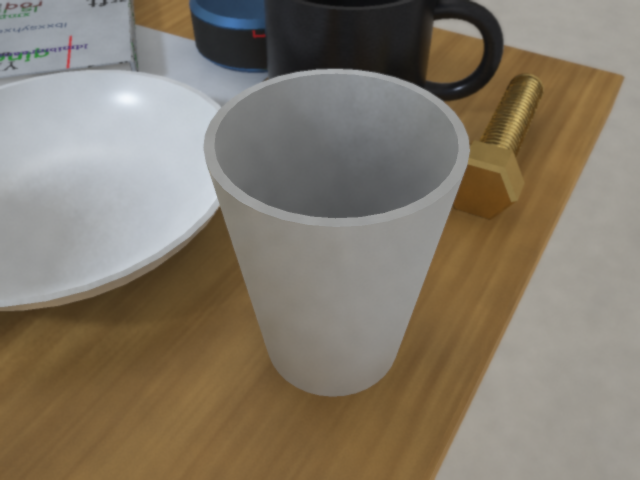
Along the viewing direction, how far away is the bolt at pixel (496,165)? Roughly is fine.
26 centimetres
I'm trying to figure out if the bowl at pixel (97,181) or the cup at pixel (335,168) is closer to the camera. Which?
The cup
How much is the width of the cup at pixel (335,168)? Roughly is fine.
7 centimetres
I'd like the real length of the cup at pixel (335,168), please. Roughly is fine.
10 centimetres
